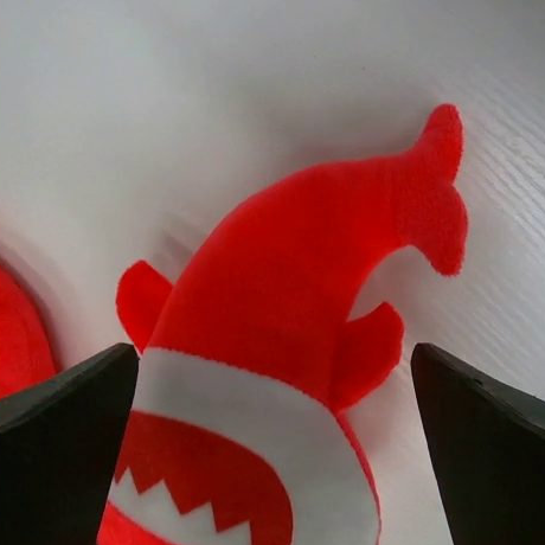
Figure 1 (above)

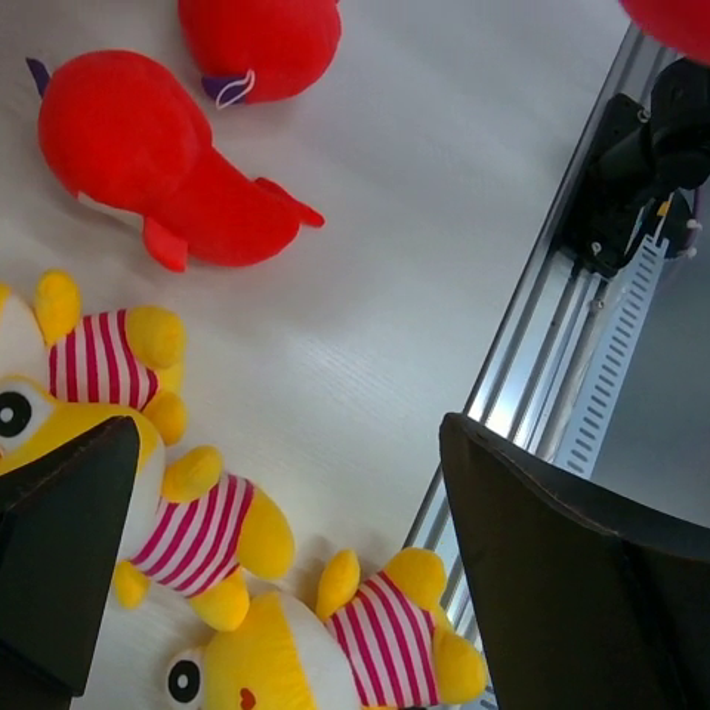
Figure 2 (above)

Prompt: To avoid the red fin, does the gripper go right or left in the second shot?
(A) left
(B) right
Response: (B) right

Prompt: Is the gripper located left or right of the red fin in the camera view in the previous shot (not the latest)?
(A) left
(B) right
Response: (A) left

